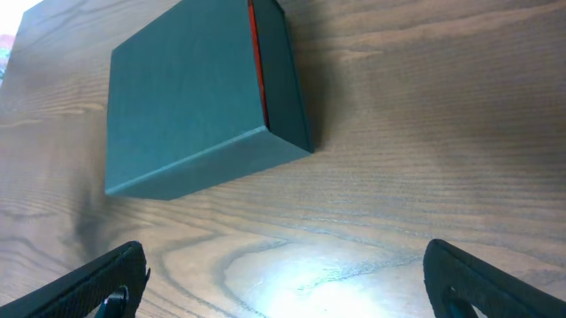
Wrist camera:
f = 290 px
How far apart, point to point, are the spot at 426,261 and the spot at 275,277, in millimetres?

200

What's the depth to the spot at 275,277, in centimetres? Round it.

27

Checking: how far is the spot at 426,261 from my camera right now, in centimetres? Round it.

9

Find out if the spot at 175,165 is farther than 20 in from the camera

No.

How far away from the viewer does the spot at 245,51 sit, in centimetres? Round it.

23

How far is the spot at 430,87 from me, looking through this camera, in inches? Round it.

9

